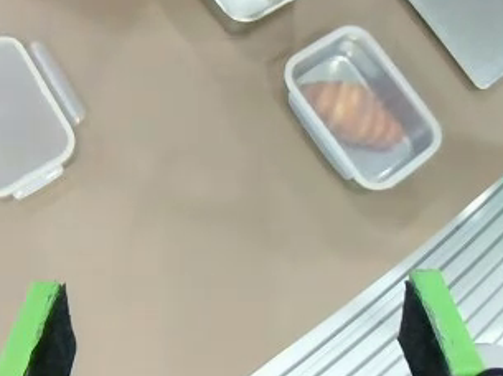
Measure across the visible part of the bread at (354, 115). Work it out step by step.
Actual size ~ 12.0 cm
Edge pixels: (322, 83), (388, 149)
Apparent size = sqrt((388 - 322)**2 + (149 - 83)**2) = 93 px
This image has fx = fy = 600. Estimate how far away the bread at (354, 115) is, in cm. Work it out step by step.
Depth = focal length * actual size / apparent size = 600 * 12.0 / 93 = 77.4 cm
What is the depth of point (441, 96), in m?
0.783
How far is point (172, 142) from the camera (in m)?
0.705
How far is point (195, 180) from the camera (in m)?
0.694
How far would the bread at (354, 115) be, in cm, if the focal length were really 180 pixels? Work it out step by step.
Depth = focal length * actual size / apparent size = 180 * 12.0 / 93 = 23.2 cm
